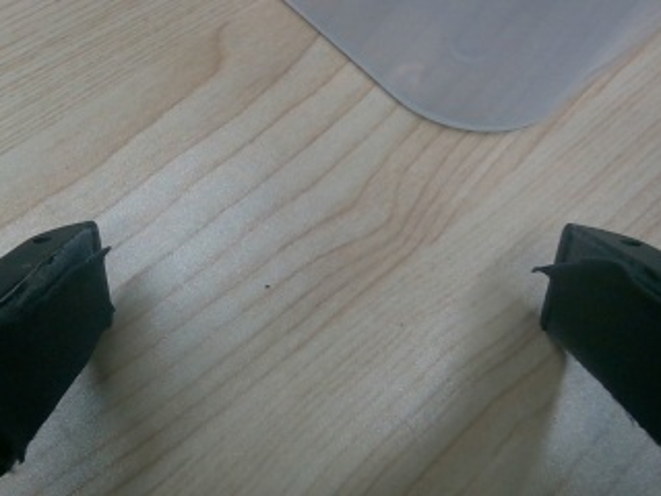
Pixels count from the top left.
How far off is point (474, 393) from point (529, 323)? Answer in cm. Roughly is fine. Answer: 2 centimetres.
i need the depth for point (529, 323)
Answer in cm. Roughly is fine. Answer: 10 centimetres.
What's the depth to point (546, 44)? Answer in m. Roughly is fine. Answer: 0.13 metres.
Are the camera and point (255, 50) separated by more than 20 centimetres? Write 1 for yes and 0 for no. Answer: 0
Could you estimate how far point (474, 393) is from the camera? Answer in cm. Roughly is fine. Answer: 9 centimetres.
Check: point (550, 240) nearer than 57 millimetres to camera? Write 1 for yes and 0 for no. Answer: 0
